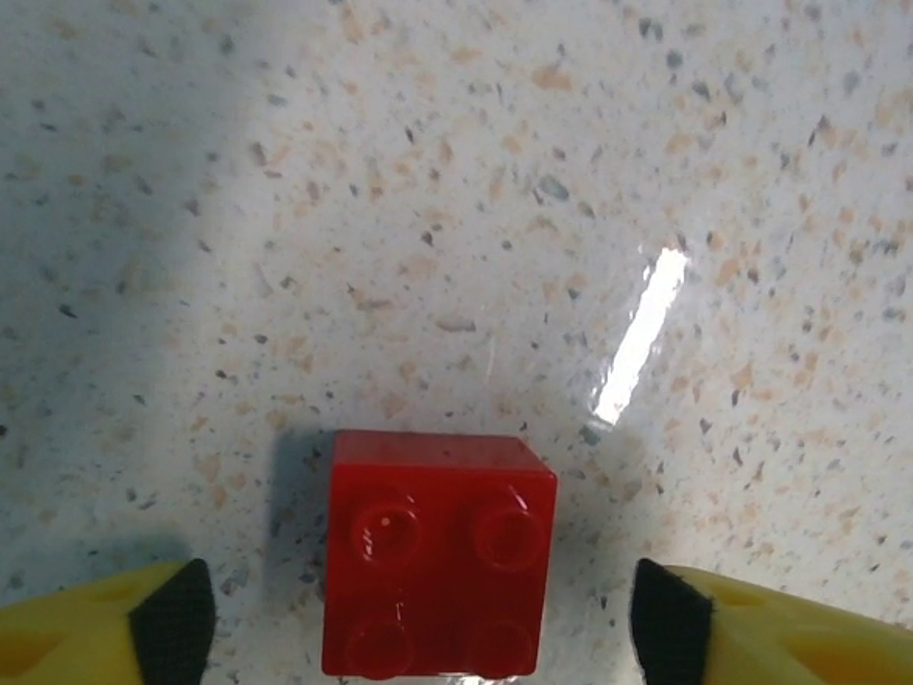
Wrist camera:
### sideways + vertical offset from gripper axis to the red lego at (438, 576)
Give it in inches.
Right 0.1 inches, then up 0.3 inches.

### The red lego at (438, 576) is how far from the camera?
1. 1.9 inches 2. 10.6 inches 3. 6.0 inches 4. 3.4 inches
4

